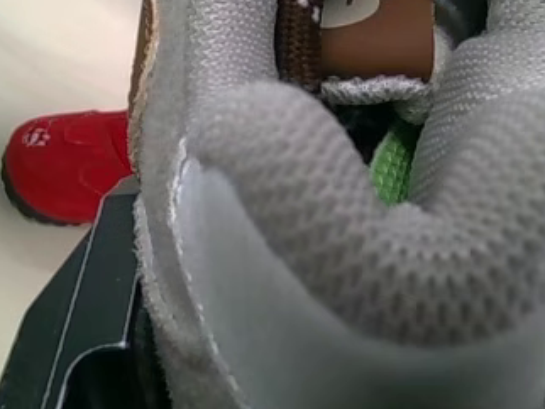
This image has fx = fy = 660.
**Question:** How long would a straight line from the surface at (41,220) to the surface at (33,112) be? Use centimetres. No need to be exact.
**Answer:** 8 cm

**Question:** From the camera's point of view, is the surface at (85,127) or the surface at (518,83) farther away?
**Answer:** the surface at (85,127)

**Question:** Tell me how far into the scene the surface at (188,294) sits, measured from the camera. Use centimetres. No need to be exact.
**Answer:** 6 cm

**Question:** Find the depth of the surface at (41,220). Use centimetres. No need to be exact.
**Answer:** 38 cm

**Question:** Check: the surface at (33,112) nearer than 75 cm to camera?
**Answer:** yes

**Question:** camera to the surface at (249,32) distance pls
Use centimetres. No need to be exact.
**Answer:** 7 cm

